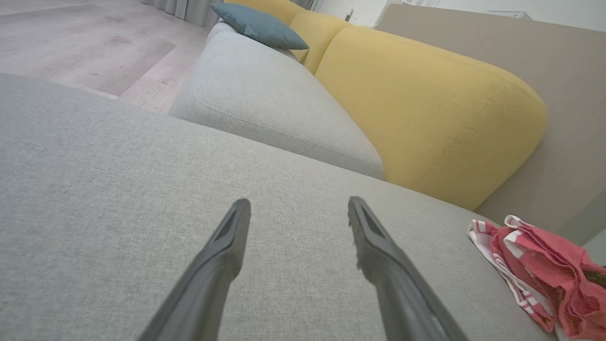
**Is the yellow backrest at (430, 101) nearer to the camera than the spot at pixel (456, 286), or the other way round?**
I'd say the spot at pixel (456, 286).

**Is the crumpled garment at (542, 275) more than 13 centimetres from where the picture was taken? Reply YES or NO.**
YES

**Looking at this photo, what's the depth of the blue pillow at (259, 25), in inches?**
Roughly 57.8 inches.

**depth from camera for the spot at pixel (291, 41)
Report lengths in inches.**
Approximately 63.0 inches.

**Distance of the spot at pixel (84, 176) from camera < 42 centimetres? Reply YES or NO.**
YES

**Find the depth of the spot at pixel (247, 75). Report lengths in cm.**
Roughly 70.1 centimetres.

